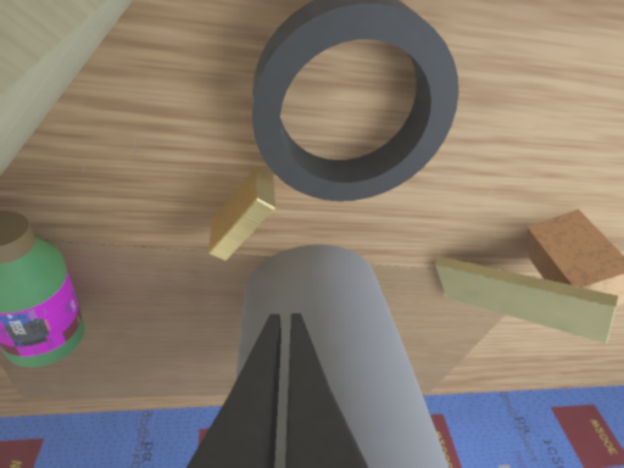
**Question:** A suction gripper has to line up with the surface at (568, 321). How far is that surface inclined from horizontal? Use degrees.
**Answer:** 41°

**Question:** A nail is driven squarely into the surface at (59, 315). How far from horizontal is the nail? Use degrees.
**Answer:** 29°

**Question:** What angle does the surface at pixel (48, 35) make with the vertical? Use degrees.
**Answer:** 0°

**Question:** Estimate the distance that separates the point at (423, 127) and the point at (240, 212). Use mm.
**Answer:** 110 mm

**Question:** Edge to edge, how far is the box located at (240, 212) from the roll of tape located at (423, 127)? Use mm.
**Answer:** 12 mm

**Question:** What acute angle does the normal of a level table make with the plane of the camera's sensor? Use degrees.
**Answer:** 46°

